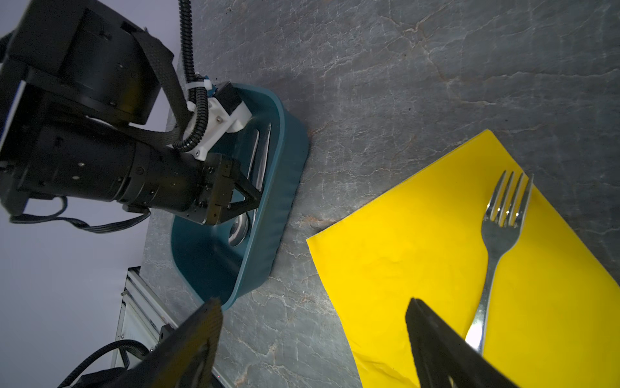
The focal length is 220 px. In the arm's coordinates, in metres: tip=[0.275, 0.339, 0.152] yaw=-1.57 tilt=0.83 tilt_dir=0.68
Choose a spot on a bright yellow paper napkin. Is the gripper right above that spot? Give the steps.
Bright yellow paper napkin: at (405, 249)
Going straight down, the gripper lands at: (392, 261)
Offset right in the picture ~ 0.012 m
Offset up in the picture ~ 0.011 m
Picture right, in the arm's axes = (cos(yaw), sin(yaw)) = (cos(-1.57), sin(-1.57)) = (0.001, -1.000)
Picture up, in the arm's axes = (-sin(yaw), cos(yaw)) = (1.000, 0.001)
Move = offset right * picture right + offset up * picture up = 0.012 * (0.001, -1.000) + 0.011 * (1.000, 0.001) = (0.011, -0.012) m
New position = tip + move = (0.275, 0.339) + (0.011, -0.012) = (0.286, 0.327) m
Length of the move = sqrt(0.011**2 + (-0.012)**2) = 0.016 m
Lined up (within 0.02 m)? 0.016 < 0.02, so yes
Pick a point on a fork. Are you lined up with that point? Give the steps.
Fork: at (502, 228)
Going straight down, the gripper lands at: (392, 261)
Offset right in the picture ~ 0.082 m
Offset up in the picture ~ 0.030 m
Picture right, in the arm's axes = (cos(yaw), sin(yaw)) = (cos(-1.57), sin(-1.57)) = (0.001, -1.000)
Picture up, in the arm's axes = (-sin(yaw), cos(yaw)) = (1.000, 0.001)
Move = offset right * picture right + offset up * picture up = 0.082 * (0.001, -1.000) + 0.030 * (1.000, 0.001) = (0.030, -0.082) m
New position = tip + move = (0.275, 0.339) + (0.030, -0.082) = (0.305, 0.257) m
Length of the move = sqrt(0.030**2 + (-0.082)**2) = 0.087 m
Lined up (within 0.02 m)? 0.087 >= 0.02, so no
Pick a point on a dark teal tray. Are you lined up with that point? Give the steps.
Dark teal tray: at (222, 271)
Going straight down, the gripper lands at: (392, 261)
Offset right in the picture ~ -0.238 m
Offset up in the picture ~ -0.033 m
Picture right, in the arm's axes = (cos(yaw), sin(yaw)) = (cos(-1.57), sin(-1.57)) = (0.001, -1.000)
Picture up, in the arm's axes = (-sin(yaw), cos(yaw)) = (1.000, 0.001)
Move = offset right * picture right + offset up * picture up = -0.238 * (0.001, -1.000) + (-0.033) * (1.000, 0.001) = (-0.033, 0.238) m
New position = tip + move = (0.275, 0.339) + (-0.033, 0.238) = (0.242, 0.577) m
Length of the move = sqrt((-0.033)**2 + 0.238**2) = 0.240 m
Lined up (within 0.02 m)? 0.240 >= 0.02, so no
